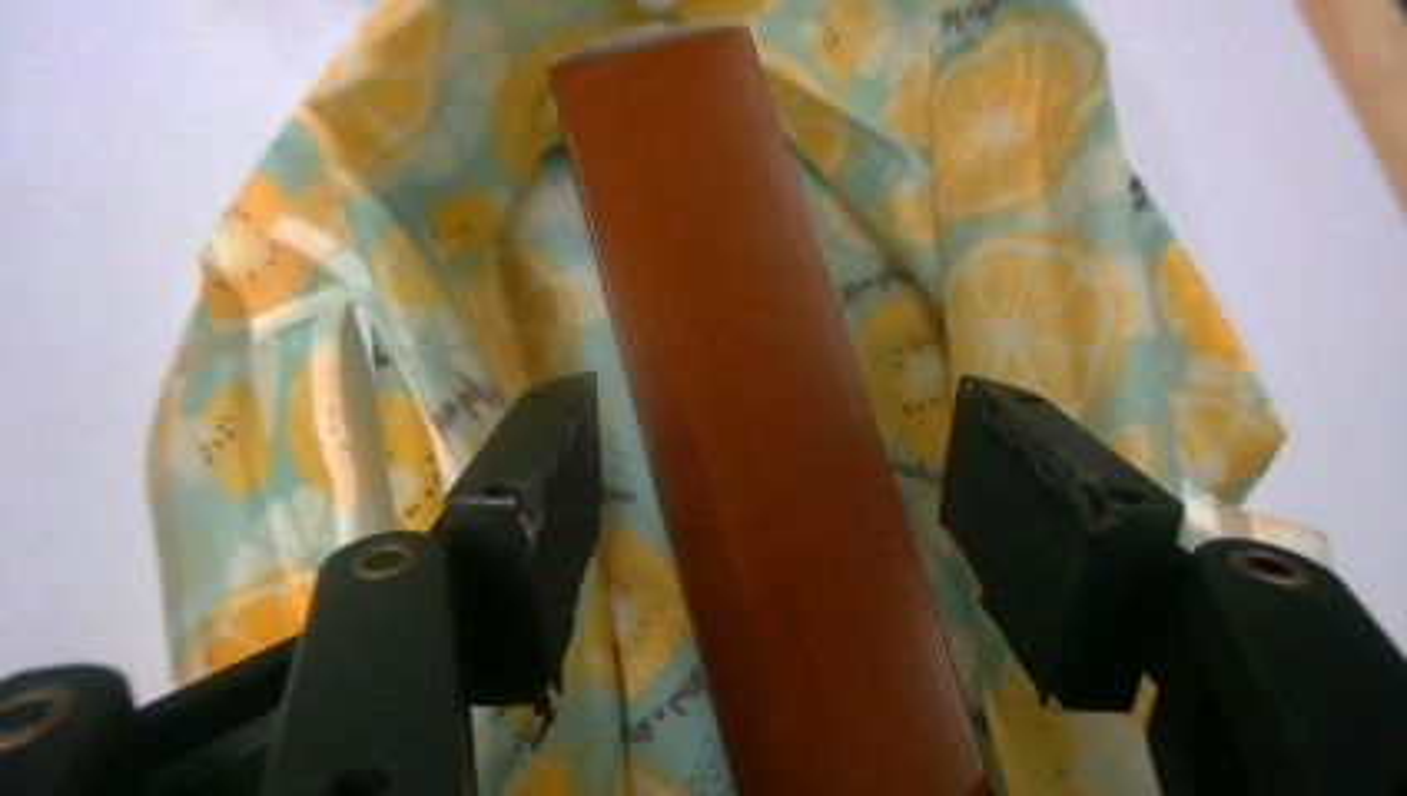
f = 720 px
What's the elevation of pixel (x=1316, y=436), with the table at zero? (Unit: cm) 0.0
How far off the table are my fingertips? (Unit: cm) 9.4
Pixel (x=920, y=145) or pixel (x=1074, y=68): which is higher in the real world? pixel (x=1074, y=68)
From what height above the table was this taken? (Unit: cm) 20.3
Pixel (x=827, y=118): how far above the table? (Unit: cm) 3.2
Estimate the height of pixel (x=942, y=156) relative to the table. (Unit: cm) 4.4
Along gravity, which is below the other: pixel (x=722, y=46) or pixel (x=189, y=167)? pixel (x=189, y=167)
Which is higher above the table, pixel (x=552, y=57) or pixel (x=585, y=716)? pixel (x=552, y=57)
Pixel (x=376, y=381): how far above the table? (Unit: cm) 2.2
